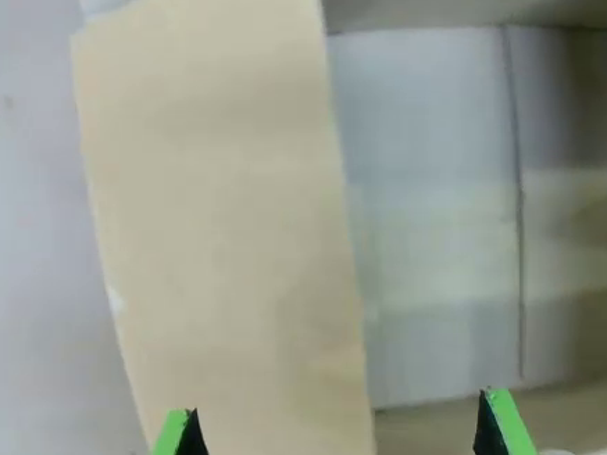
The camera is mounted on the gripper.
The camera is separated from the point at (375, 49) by 0.30 meters.
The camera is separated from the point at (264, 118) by 0.16 meters.
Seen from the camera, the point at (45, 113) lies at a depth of 0.30 meters.
